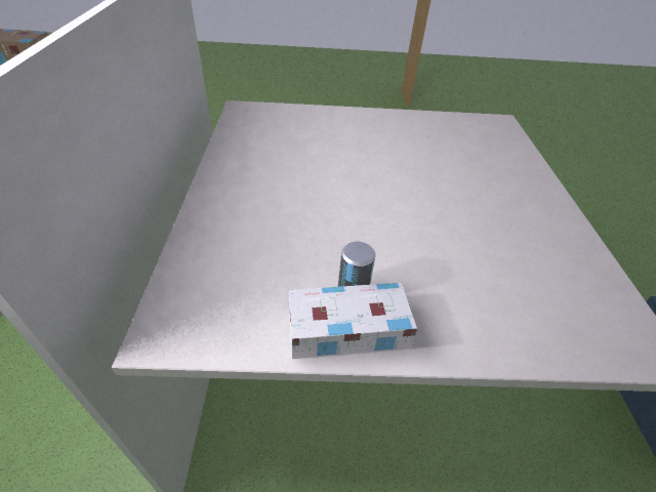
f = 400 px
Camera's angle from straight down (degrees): 46
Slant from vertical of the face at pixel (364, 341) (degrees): 0
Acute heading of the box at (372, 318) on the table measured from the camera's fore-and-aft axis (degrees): 80
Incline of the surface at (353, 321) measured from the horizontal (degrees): 0
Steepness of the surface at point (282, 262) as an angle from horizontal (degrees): 0
